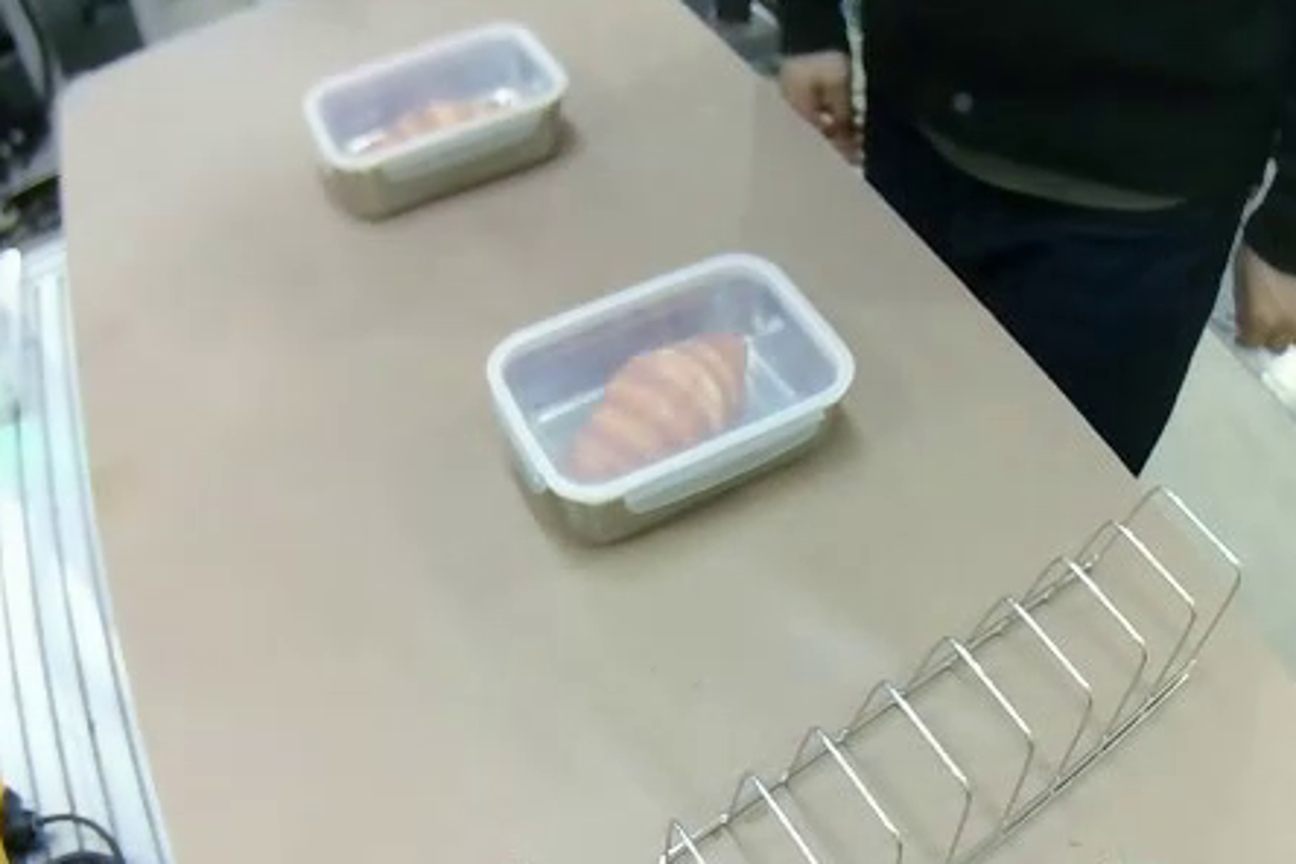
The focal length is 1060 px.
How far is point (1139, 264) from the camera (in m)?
0.768
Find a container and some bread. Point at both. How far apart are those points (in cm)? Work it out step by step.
Container: at (553, 369), depth ~ 62.3 cm
Bread: at (675, 395), depth ~ 62.2 cm
Offset in the image plane ~ 7.7 cm
Depth offset = 62.3 - 62.2 = 0.1 cm
Distance = sqrt(offset in the image plane**2 + depth offset**2) = sqrt(7.7**2 + 0.1**2) = 7.7 cm
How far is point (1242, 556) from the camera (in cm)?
166.4
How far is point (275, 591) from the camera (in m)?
0.574
